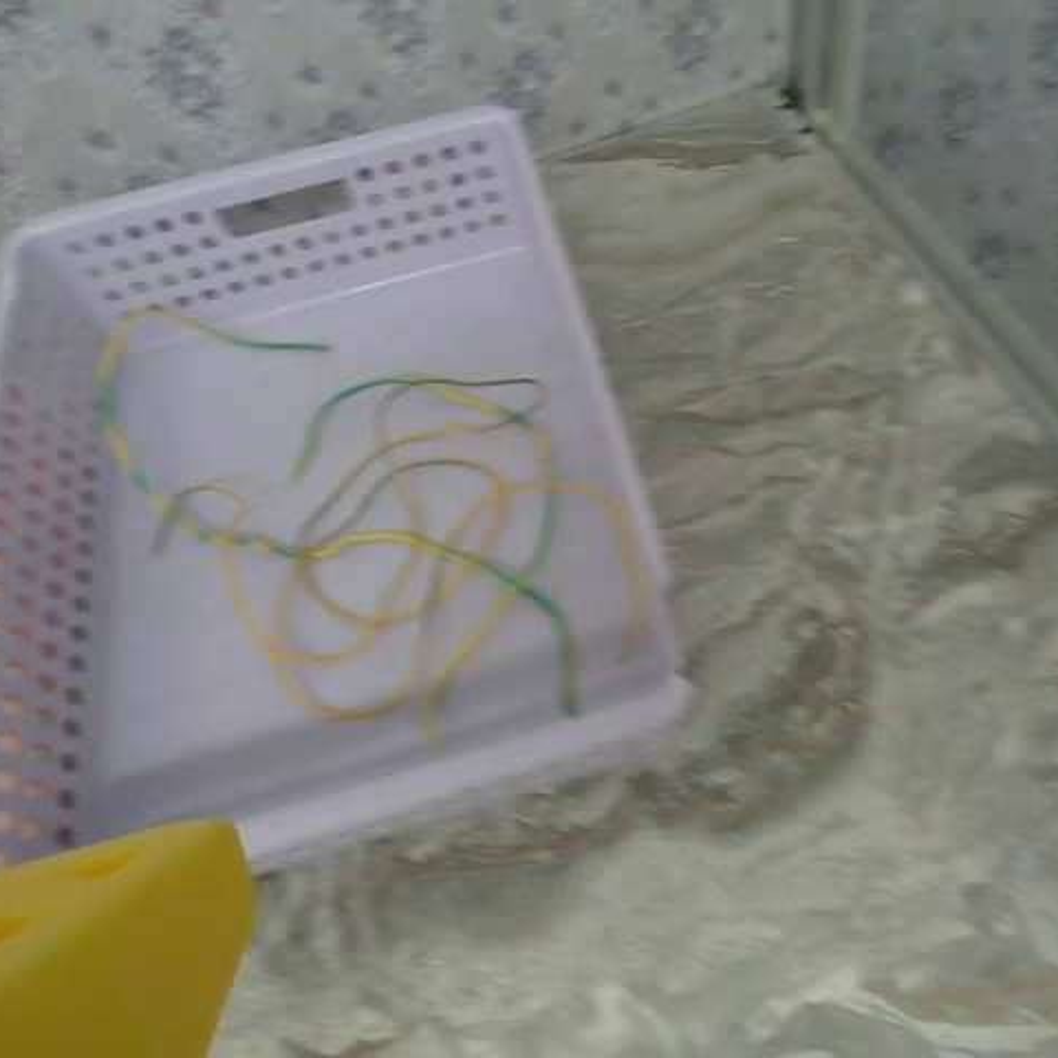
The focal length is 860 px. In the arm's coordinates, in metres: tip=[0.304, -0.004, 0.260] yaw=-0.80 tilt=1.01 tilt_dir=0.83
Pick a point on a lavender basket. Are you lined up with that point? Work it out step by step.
Lavender basket: at (461, 761)
Spot straight below the gripper: (738, 1002)
Offset right in the picture ≈ -0.080 m
Offset up in the picture ≈ 0.062 m
Picture right, in the arm's axes = (cos(yaw), sin(yaw)) = (cos(-0.80), sin(-0.80)) = (0.697, -0.717)
Picture up, in the arm's axes = (-sin(yaw), cos(yaw)) = (0.717, 0.697)
Move = offset right × picture right + offset up × picture up = -0.080 × (0.697, -0.717) + 0.062 × (0.717, 0.697) = (-0.011, 0.101) m
Target = tip + move = (0.304, -0.004) + (-0.011, 0.101) = (0.293, 0.097) m
Distance to move = √((-0.011)² + 0.101²) = 0.102 m
Lined up (within 0.02 m)? 0.102 ≥ 0.02, so no
